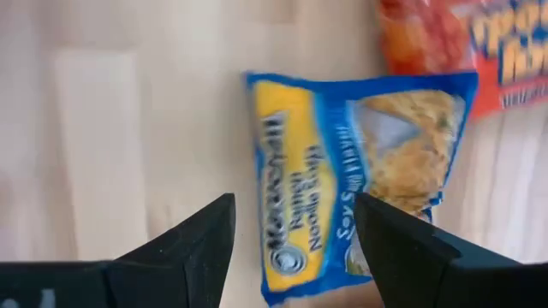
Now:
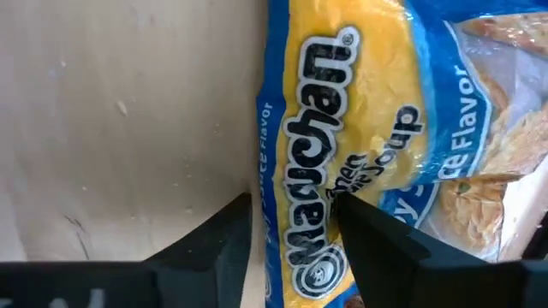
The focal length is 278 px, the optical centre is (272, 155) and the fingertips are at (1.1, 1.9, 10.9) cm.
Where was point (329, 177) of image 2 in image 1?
[285, 189]
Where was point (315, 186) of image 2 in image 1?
[279, 196]
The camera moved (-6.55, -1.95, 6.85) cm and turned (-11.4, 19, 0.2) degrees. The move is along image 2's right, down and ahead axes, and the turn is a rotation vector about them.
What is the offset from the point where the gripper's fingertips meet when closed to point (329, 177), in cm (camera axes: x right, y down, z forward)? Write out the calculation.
Match in image 1: (285, 189)
Lens distortion: small
Corrected for the turn = (285, 189) rotated by (11.4, -19, -0.2) degrees = (190, 133)
Disparity in x = 190 - 329 = -139 px
Pixels from centre = 190 - 272 = -82 px
Depth = (focal length × move right - pixels from centre × move ahead) / disparity = (278 × (-6.55) - (-82) × 6.85) / (-139) = (-1820.9 - (-561.7)) / (-139) = -1259.2 / (-139) = 9.1 cm
Right of the camera = (x - centre x) × depth / focal length = (329 - 272) × 9.1 / 278 = 1.9 cm
Down from the camera = (y - centre y) × depth / focal length = (177 - 155) × 9.1 / 278 = 0.7 cm
Offset = (right, down, depth) - fingertips = (1.9, 0.7, 9.1) - (1.1, 1.9, 10.9) = (0.8, -1.2, -1.8) cm
Between the fingers? maybe
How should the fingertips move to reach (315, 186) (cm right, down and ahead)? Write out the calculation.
Match in image 1: (279, 196)
Lens distortion: small
Corrected for the turn = (279, 196) rotated by (11.4, -19, -0.2) degrees = (184, 141)
Disparity in x = 184 - 315 = -131 px
Pixels from centre = 184 - 272 = -88 px
Depth = (focal length × move right - pixels from centre × move ahead) / disparity = (278 × (-6.55) - (-88) × 6.85) / (-131) = (-1820.9 - (-602.8)) / (-131) = -1218.1 / (-131) = 9.3 cm
Right of the camera = (x - centre x) × depth / focal length = (315 - 272) × 9.3 / 278 = 1.4 cm
Down from the camera = (y - centre y) × depth / focal length = (186 - 155) × 9.3 / 278 = 1.0 cm
Offset = (right, down, depth) - fingertips = (1.4, 1.0, 9.3) - (1.1, 1.9, 10.9) = (0.3, -0.9, -1.6) cm
Between the fingers? maybe
